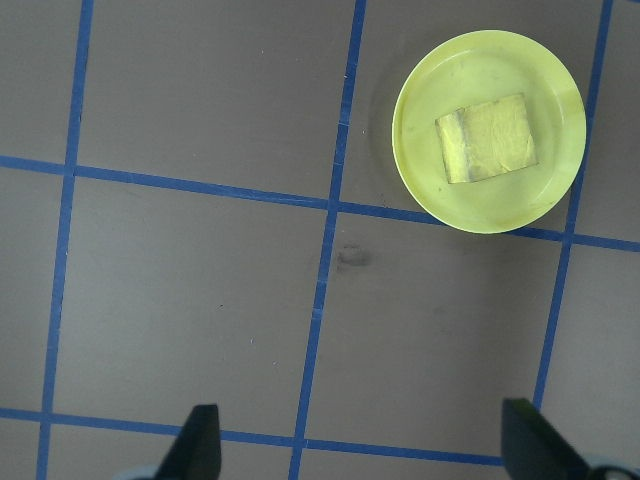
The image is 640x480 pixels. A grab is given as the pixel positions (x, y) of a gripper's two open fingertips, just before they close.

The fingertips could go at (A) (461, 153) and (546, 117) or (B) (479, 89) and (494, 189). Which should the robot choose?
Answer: B

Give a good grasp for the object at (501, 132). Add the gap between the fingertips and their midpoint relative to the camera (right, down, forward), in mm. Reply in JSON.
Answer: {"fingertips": [[472, 99], [489, 184]], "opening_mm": 77, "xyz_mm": [140, -86, 410]}

